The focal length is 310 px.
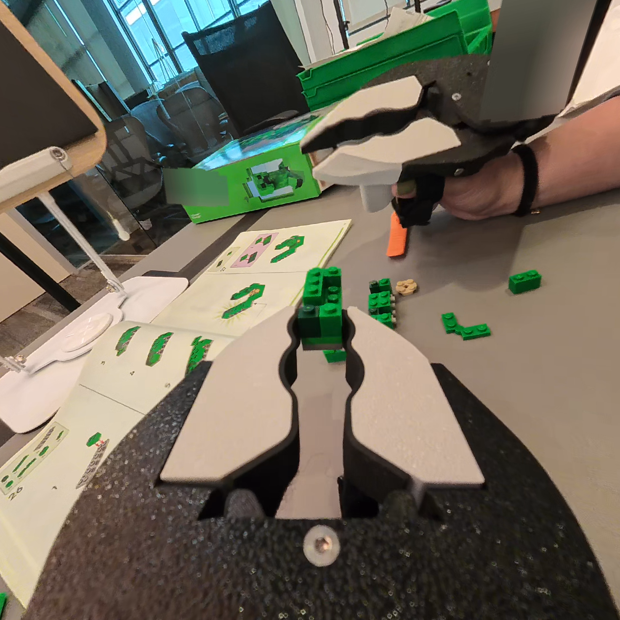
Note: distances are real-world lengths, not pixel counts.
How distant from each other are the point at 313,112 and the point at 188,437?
64.1 centimetres

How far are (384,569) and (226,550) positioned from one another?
0.081 ft

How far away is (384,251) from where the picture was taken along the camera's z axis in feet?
0.984

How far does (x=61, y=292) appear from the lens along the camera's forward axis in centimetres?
128.3

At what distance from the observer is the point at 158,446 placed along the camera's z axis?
0.223ft

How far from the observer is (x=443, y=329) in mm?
203

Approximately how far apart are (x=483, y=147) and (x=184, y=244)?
1.509ft

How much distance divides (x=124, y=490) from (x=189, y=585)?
1.01 inches

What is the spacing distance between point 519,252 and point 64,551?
0.939 feet

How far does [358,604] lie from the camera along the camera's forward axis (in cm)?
4.0

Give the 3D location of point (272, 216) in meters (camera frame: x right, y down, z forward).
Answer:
(-0.055, -0.138, 0.481)

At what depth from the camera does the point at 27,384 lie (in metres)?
0.339

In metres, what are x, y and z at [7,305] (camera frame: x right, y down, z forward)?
(-2.751, -0.019, 2.901)

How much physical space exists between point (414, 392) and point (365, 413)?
0.053 feet

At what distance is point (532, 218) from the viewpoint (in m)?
0.258

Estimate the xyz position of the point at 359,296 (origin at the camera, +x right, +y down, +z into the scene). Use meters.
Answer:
(0.043, -0.010, 0.262)

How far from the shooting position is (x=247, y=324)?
0.283 meters

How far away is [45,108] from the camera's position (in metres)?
0.328
